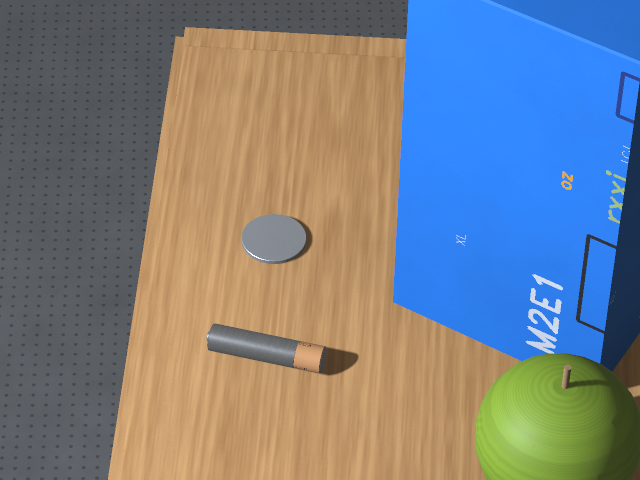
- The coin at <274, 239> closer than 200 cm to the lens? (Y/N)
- Y
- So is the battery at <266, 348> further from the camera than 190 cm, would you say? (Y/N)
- N
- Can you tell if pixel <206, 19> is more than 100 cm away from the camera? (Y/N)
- Y
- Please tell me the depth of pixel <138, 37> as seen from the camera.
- 293.0 cm
